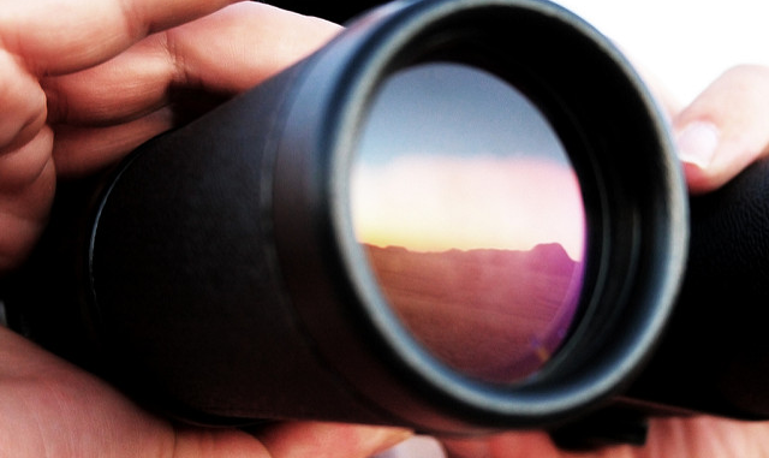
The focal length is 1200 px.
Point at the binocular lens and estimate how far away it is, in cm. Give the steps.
Position in the image: (470, 219)
Edge pixels: (422, 65), (520, 378)
Apparent size = √((520 − 422)² + (378 − 65)²) = 328 px
True size ≈ 4.2 cm
Depth = focal length × true size / apparent size = 1200 × 4.2 / 328 = 15.4 cm
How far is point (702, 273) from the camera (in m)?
0.193
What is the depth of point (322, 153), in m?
0.126
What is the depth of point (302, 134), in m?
0.130
